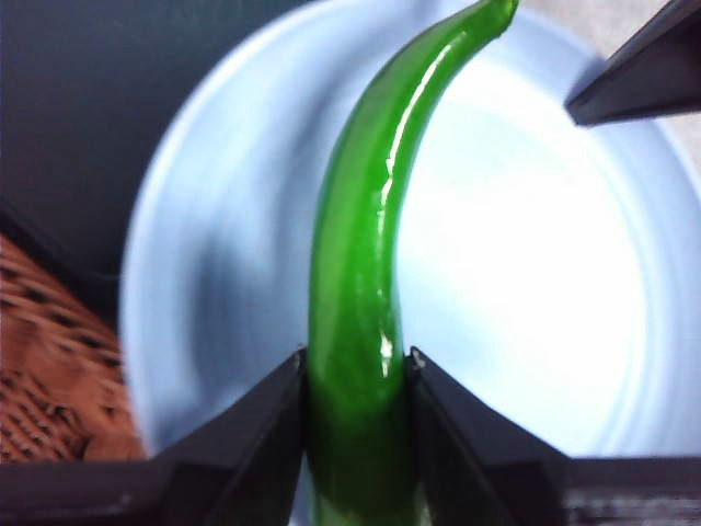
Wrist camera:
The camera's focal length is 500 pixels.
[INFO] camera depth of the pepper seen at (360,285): 0.114 metres
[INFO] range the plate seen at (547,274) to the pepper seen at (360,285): 0.118 metres
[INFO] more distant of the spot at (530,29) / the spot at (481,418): the spot at (530,29)
